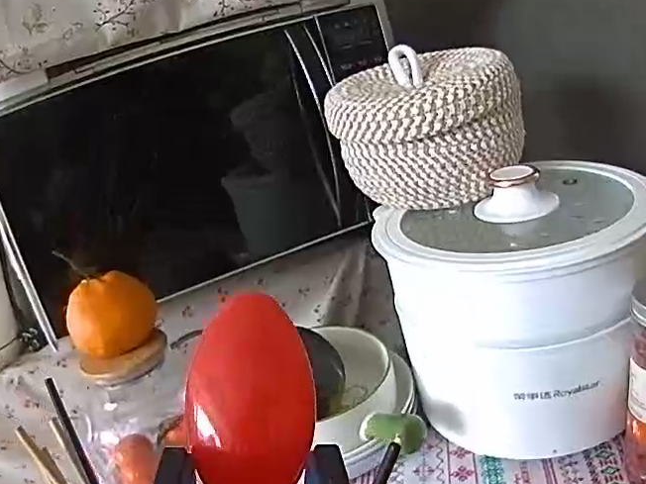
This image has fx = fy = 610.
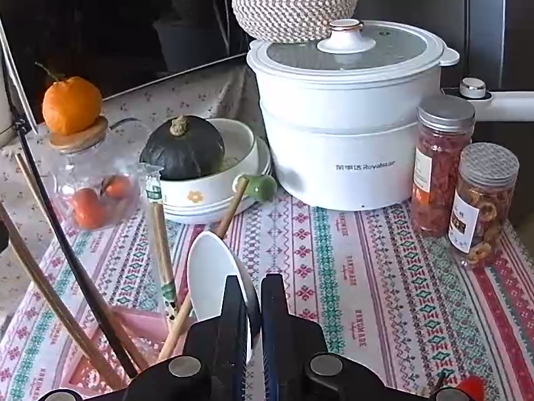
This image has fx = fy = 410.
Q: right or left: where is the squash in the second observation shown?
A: left
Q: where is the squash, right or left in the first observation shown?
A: left
